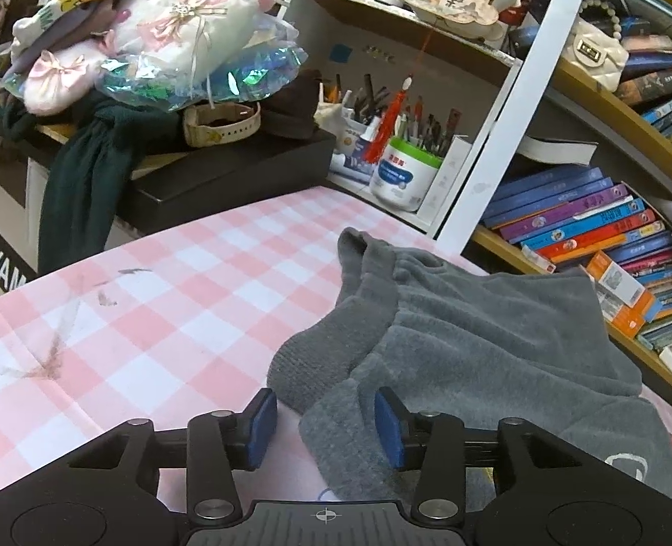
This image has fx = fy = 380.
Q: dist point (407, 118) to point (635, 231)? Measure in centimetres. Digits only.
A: 44.1
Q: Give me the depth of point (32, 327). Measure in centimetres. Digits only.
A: 13.5
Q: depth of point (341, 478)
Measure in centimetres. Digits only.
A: 13.1
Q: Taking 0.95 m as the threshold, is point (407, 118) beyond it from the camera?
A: no
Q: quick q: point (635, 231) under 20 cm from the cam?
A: no
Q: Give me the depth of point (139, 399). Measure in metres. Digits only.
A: 0.136
